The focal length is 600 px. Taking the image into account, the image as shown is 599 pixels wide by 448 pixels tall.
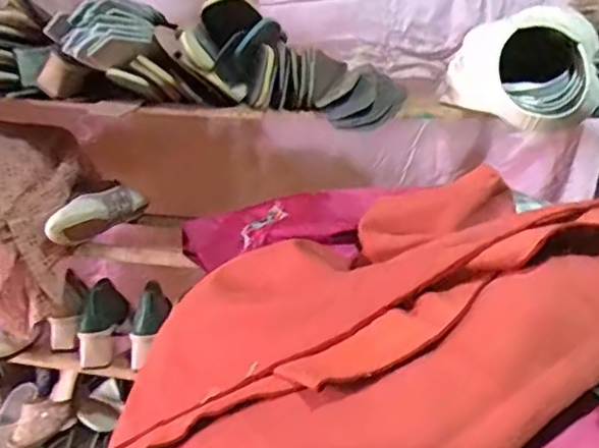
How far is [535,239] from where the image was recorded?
48.2 cm

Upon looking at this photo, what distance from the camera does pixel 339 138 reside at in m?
1.296

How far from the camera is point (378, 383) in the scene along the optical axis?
19.00 inches

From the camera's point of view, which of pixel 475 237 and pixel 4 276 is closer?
pixel 475 237

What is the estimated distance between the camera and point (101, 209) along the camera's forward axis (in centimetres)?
95.6

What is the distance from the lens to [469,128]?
4.017 ft

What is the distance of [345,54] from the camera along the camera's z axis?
1.165 meters

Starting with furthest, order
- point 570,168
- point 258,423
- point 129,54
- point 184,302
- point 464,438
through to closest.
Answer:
point 570,168 > point 129,54 > point 184,302 > point 258,423 > point 464,438

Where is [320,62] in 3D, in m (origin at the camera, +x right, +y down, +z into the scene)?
(0.027, -0.213, 0.789)

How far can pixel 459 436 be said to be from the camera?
44.8 centimetres

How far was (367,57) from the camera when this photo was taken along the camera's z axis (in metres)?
1.189

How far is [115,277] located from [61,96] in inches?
19.37

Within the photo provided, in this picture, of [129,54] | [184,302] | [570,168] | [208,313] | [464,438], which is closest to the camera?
[464,438]

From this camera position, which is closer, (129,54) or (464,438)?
(464,438)

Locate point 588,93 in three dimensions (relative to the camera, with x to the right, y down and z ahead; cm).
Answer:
(32.9, -14.9, 68.2)

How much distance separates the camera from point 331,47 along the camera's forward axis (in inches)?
45.39

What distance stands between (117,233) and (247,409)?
2.239 ft

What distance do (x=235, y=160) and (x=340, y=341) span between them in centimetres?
91.4

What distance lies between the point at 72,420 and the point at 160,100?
61.5cm

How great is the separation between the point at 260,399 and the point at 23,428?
761mm

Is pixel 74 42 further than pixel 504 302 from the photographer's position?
Yes

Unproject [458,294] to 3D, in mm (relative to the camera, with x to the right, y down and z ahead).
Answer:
(132, 59, 495)

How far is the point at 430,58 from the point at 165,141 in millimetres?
562
